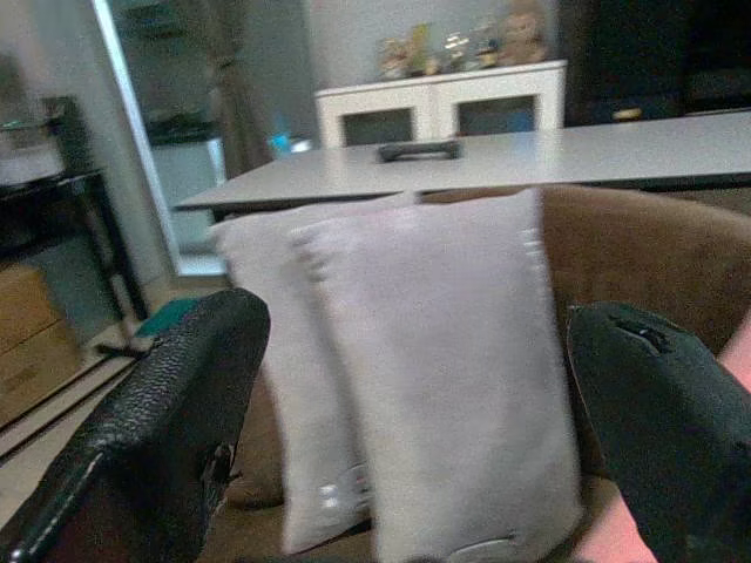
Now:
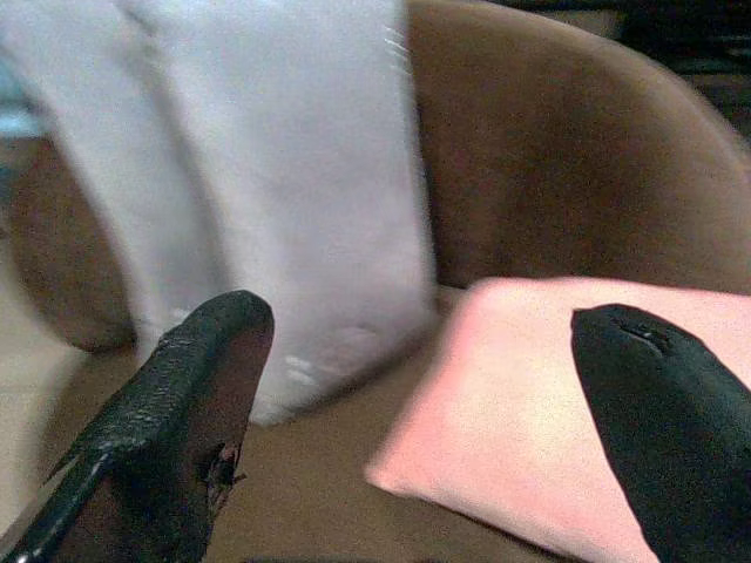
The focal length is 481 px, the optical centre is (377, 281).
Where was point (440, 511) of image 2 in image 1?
out of view
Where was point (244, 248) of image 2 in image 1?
[392, 441]
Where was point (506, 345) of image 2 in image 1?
out of view
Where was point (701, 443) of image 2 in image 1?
on the gripper
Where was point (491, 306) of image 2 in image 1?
hidden
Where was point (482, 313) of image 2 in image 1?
hidden
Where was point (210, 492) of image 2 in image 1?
on the gripper
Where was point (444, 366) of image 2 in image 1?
out of view
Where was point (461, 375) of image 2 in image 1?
out of view
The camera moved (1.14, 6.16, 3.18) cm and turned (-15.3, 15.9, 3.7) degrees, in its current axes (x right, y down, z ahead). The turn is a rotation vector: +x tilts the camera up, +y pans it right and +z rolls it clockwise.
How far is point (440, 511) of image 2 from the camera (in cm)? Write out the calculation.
Same point in image 1: out of view, so can't triangulate
Depth by eye ≈ 45.6 cm
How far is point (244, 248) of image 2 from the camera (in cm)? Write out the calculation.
Same point in image 1: (392, 441)
Lens distortion: small
Without the rotation = (392, 441) rotated by (15.3, -15.9, -3.7) degrees = (264, 312)
Disparity in y = 312 - 248 = 64 px
Pixels from centre = 312 - 281 = 31 px
Depth = (focal length * move down - pixels from centre * move ahead) / disparity = (481 * 6.16 - 31 * 3.18) / 64 = (2962.96 - 98.58) / 64 = 2864.38 / 64 = 44.8 cm
